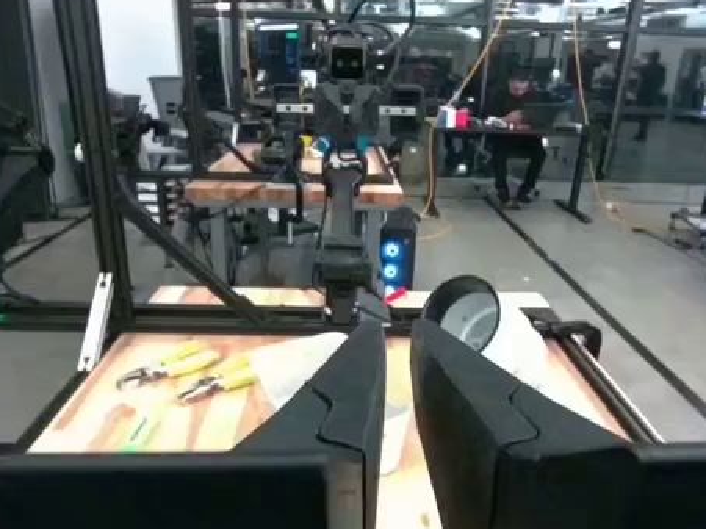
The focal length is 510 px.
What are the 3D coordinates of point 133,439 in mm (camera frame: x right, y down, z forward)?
(-259, 206, 603)

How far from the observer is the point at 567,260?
10.640 ft

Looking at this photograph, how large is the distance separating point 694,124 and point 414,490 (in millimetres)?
4700

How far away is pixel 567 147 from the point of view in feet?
14.314

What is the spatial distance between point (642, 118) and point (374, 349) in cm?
484.5

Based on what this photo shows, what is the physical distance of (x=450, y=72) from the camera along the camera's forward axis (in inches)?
160.70

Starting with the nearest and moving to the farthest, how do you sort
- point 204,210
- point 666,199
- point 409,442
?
point 409,442 → point 204,210 → point 666,199

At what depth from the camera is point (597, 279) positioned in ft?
9.821

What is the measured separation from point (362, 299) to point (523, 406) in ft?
2.634

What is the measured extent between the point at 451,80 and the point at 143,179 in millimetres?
2996

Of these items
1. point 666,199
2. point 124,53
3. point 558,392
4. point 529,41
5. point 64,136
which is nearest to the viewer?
point 558,392

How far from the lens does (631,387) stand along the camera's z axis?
6.495 ft

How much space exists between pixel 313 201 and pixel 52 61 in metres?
2.937

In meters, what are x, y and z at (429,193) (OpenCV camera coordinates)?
(0.585, -0.545, 3.896)

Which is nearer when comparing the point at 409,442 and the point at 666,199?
the point at 409,442

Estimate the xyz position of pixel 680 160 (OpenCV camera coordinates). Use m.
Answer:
(2.785, -0.887, 4.274)

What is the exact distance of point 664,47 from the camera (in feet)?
12.507

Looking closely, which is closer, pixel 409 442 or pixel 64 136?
pixel 409 442

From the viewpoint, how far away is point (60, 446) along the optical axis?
23.00 inches

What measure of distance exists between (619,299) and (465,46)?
238.6 cm

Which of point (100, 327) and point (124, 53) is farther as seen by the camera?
point (124, 53)

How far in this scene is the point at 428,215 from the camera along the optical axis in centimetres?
402.5

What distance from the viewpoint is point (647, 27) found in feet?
12.464
